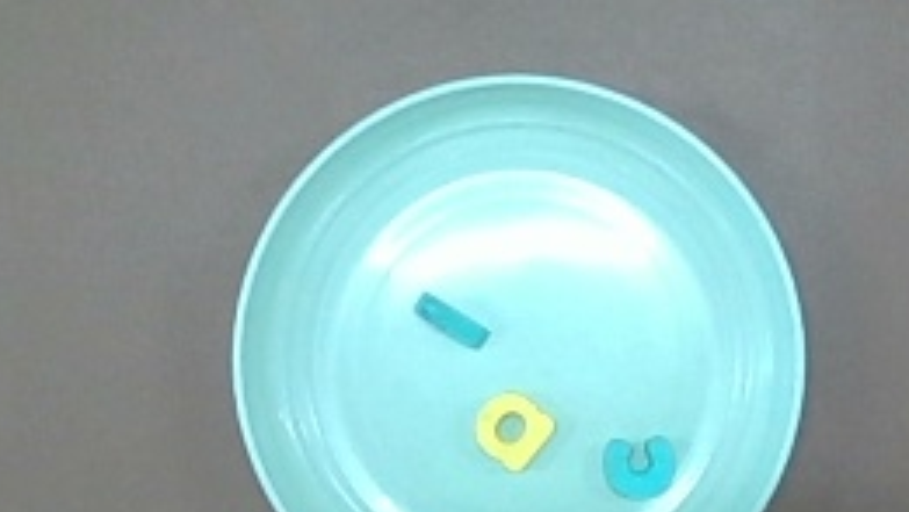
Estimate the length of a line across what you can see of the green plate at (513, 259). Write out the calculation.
Actual size ≈ 19.7 cm
Edge pixels: (235, 360), (802, 360)
Apparent size = 802 − 235 = 567 px
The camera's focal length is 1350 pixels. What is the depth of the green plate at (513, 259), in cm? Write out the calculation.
Depth = focal length × actual size ÷ apparent size = 1350 × 19.7 ÷ 567 = 46.9 cm
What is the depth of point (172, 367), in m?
0.492
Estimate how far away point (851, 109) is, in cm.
48.2
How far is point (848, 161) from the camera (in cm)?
48.4
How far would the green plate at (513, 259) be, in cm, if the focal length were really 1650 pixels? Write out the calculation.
Depth = focal length × actual size ÷ apparent size = 1650 × 19.7 ÷ 567 = 57.3 cm
